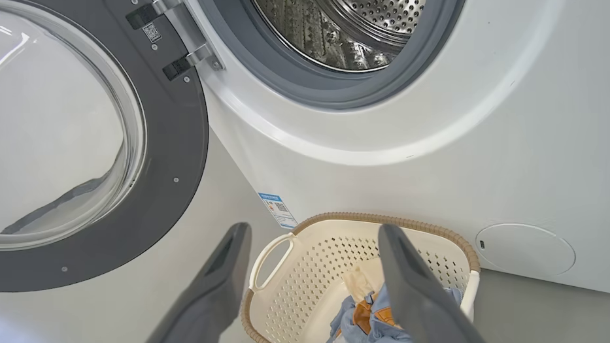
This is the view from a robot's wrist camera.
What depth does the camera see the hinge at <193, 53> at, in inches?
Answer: 16.8 in
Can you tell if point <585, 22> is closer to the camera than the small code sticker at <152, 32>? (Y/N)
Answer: Y
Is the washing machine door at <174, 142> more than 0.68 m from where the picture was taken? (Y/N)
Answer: N
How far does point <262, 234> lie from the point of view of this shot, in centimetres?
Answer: 71.9 cm
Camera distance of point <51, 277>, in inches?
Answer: 16.8 in
